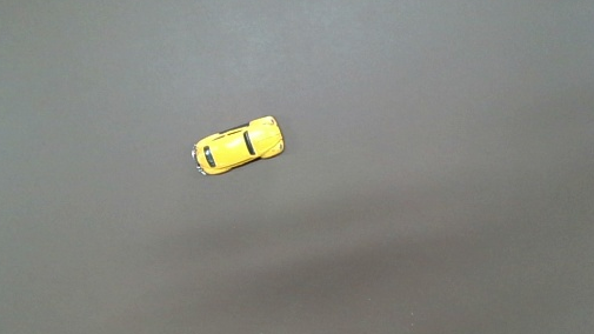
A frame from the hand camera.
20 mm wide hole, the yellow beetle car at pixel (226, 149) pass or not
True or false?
False
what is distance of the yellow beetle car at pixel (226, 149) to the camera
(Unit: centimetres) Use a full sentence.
Measured from the camera, the yellow beetle car at pixel (226, 149) is 53.3 cm away.
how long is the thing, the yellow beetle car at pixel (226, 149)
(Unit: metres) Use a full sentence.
The longest visible dimension of the yellow beetle car at pixel (226, 149) is 0.108 m.
